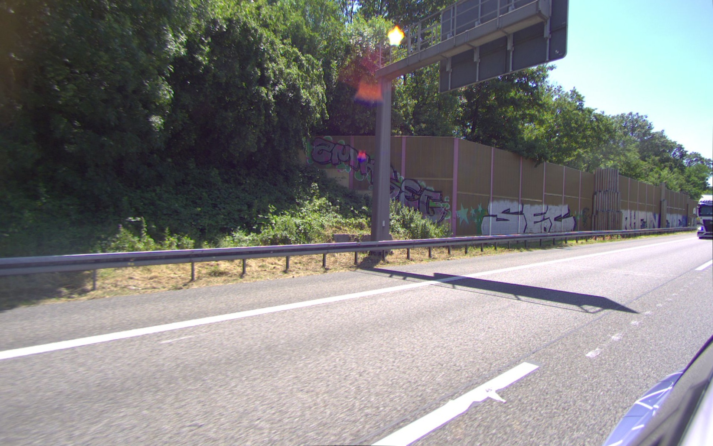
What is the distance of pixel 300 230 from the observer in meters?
13.7

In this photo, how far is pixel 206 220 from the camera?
1193 centimetres

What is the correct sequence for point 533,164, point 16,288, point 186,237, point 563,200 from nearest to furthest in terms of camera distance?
point 16,288 < point 186,237 < point 533,164 < point 563,200

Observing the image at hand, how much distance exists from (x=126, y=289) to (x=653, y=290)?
10945 millimetres

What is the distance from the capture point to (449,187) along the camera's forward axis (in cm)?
2108

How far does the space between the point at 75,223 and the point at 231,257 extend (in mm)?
4947

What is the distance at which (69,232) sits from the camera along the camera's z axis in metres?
9.35

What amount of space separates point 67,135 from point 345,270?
28.8ft

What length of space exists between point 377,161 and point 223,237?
646cm

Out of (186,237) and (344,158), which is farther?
(344,158)

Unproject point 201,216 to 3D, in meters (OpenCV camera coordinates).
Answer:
(-5.10, -0.06, 12.48)

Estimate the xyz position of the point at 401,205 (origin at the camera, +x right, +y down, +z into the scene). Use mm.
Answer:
(2637, -650, 19344)

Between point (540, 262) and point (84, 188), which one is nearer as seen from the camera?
point (84, 188)

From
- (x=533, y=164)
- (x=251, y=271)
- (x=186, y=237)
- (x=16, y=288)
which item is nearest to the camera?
(x=16, y=288)

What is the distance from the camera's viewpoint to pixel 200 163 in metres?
15.9

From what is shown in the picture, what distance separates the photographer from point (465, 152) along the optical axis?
21.5 m

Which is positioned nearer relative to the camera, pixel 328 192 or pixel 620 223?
pixel 328 192

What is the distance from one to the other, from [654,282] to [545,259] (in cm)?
495

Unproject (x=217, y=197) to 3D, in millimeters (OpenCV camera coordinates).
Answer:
(-4989, -738, 13683)

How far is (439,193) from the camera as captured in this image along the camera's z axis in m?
21.1

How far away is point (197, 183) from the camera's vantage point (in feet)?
46.9

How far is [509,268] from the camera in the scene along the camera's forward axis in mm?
11048

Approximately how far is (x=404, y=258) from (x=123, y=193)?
9526mm
